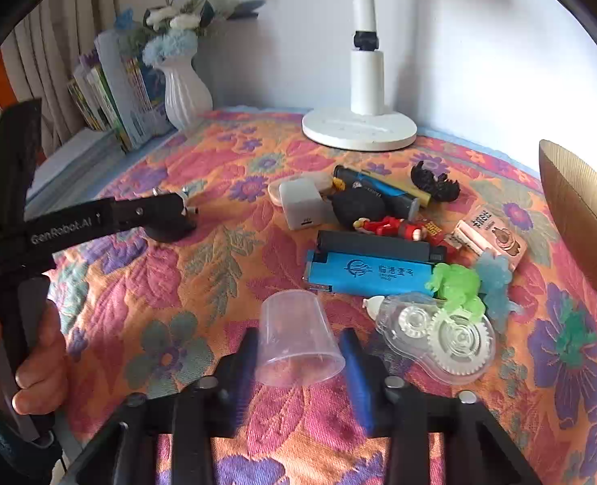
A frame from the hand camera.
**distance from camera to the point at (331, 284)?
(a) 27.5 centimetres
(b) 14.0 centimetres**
b

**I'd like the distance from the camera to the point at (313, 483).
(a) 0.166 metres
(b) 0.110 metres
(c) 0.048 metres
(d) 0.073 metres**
d

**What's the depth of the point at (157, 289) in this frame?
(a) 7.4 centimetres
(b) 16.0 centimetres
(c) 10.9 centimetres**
b

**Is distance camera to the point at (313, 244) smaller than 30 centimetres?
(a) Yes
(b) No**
a

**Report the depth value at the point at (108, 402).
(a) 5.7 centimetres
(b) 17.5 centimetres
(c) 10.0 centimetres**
c

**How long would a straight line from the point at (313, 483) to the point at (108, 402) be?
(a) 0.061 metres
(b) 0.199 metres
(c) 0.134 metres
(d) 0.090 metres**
c

